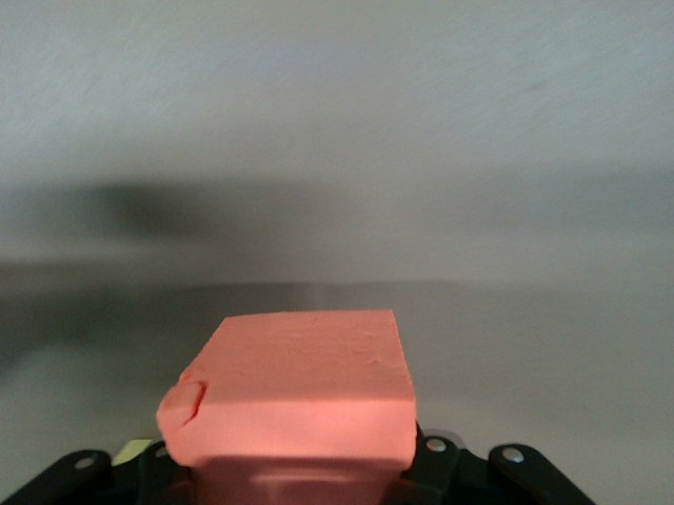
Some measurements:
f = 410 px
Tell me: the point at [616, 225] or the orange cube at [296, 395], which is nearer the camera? The orange cube at [296, 395]
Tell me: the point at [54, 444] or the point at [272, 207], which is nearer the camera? The point at [272, 207]
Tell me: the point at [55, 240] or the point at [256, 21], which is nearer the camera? The point at [256, 21]
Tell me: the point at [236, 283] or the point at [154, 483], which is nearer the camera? The point at [154, 483]
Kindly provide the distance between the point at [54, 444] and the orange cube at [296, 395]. About 25.3 centimeters
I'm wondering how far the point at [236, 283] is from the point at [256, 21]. About 13.0 centimeters
